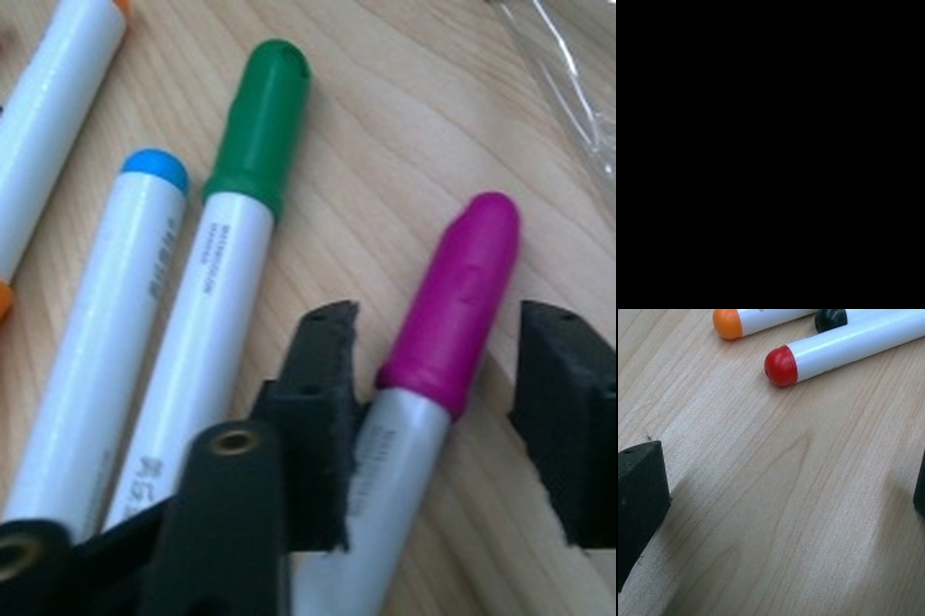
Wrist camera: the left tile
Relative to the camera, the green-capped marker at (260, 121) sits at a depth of 0.123 meters.
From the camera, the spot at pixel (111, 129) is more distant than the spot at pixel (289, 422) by 0.080 meters.
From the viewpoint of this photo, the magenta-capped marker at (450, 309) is 0.103 meters away.
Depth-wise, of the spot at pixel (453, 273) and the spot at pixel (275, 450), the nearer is the spot at pixel (275, 450).
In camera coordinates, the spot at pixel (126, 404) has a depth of 0.108 meters.
